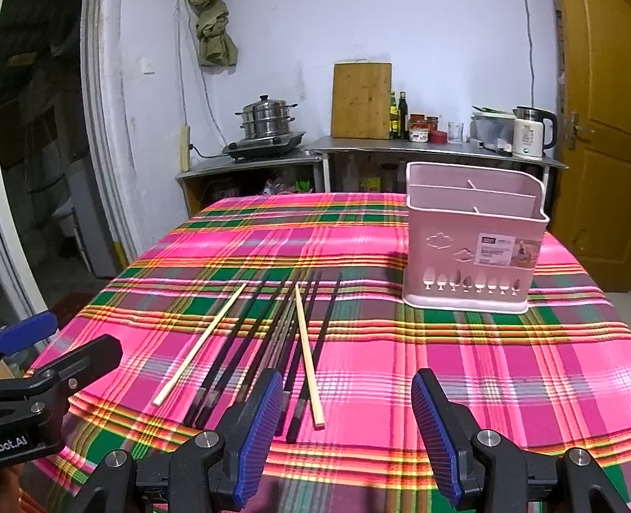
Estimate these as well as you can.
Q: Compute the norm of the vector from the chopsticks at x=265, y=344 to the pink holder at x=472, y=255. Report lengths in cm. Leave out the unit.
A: 22
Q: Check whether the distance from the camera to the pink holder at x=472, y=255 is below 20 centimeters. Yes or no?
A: no
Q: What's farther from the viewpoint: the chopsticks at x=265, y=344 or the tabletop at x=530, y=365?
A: chopsticks
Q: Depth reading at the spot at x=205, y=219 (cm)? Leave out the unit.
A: 68
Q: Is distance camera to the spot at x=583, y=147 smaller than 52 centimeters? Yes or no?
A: no
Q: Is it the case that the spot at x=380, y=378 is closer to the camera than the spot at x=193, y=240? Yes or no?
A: yes
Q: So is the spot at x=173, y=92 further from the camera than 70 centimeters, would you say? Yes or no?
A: yes
